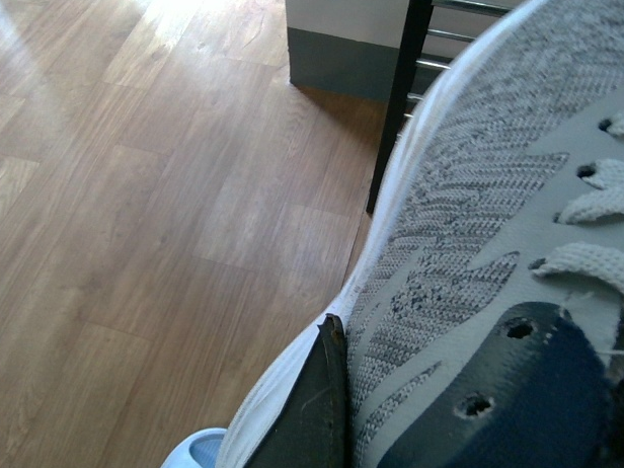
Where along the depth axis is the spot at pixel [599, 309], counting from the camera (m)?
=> 0.066m
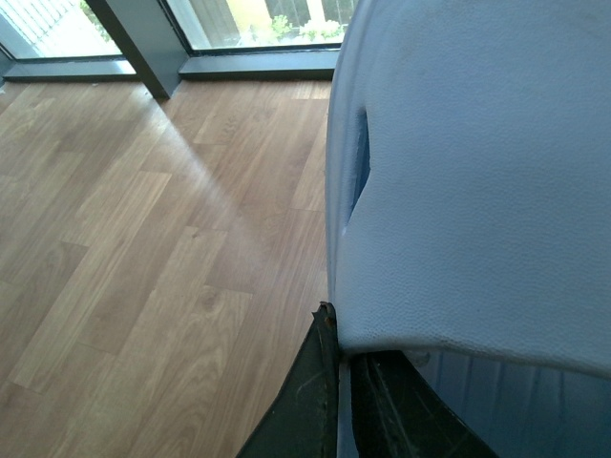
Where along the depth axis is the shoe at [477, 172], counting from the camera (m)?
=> 0.069m
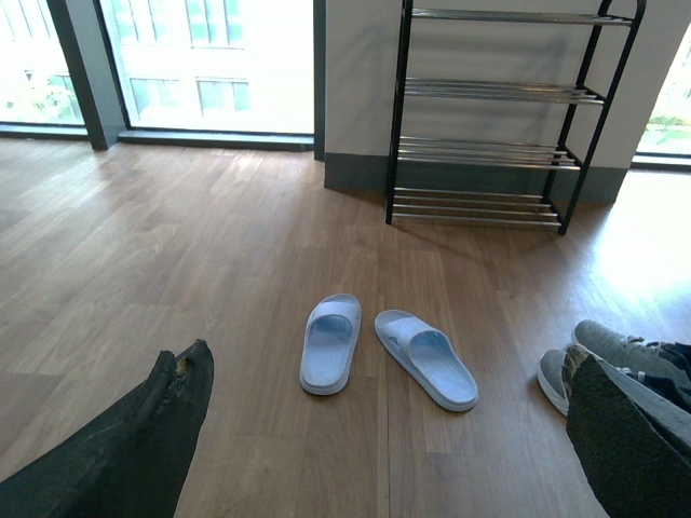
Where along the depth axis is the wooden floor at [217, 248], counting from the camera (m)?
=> 1.067m
